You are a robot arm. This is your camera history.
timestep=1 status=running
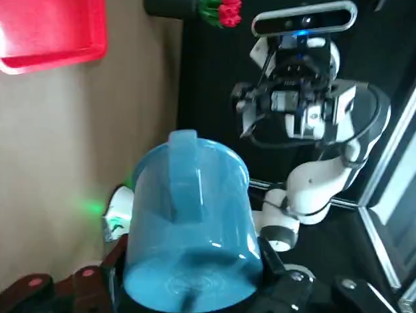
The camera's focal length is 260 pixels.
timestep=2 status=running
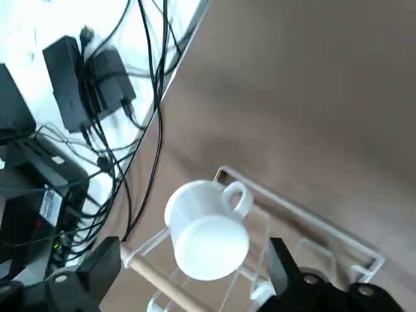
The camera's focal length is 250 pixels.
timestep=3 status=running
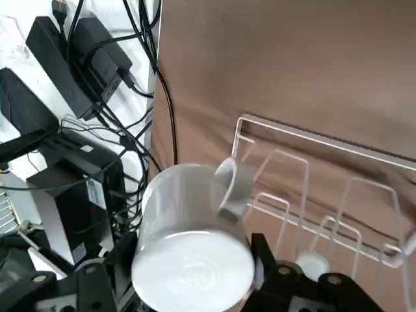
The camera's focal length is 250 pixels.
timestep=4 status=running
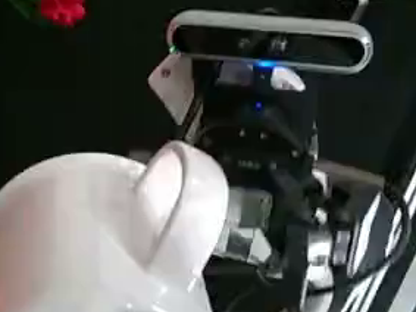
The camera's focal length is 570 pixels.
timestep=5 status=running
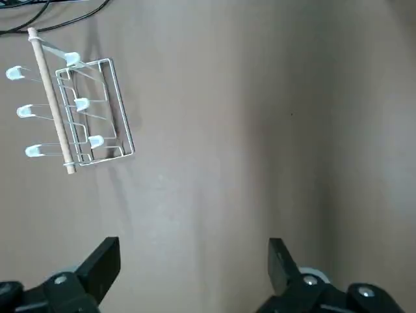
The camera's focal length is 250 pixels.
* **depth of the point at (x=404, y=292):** 0.642 meters.
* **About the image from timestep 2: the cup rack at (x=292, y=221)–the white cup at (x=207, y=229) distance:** 0.181 meters.
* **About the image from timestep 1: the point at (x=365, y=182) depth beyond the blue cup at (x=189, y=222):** 1.275 meters.
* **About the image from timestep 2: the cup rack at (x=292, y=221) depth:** 0.345 meters.
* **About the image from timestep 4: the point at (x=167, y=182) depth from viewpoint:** 0.156 meters.
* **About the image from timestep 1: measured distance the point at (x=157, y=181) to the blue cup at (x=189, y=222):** 0.032 meters.
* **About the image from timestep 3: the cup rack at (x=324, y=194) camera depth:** 0.320 meters.
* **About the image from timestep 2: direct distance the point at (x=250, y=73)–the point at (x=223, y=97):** 0.049 meters.
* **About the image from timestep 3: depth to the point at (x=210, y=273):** 0.132 meters.
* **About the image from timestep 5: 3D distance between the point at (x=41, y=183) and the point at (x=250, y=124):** 0.537 meters.
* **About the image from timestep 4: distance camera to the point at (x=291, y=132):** 0.277 meters.
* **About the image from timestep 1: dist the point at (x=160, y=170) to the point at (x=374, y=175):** 1.529 meters.
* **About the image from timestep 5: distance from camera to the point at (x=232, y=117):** 0.604 meters.
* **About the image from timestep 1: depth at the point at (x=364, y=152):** 0.459 meters.
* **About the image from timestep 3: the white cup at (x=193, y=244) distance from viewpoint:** 0.126 meters.
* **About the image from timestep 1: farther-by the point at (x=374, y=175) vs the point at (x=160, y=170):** 1.221 meters.
